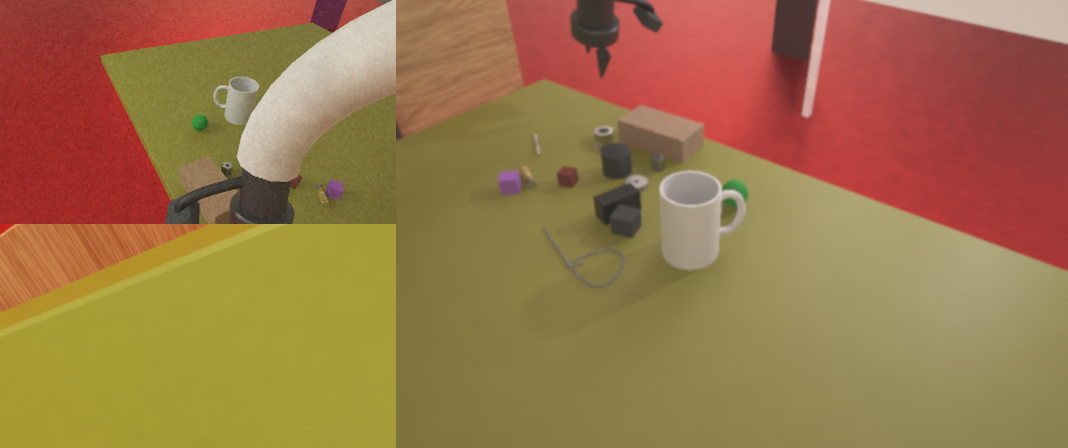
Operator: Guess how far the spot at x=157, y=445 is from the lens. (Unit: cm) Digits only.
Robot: 23.1
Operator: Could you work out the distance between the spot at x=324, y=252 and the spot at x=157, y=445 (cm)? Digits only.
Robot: 10.7
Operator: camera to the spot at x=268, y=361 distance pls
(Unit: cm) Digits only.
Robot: 19.4
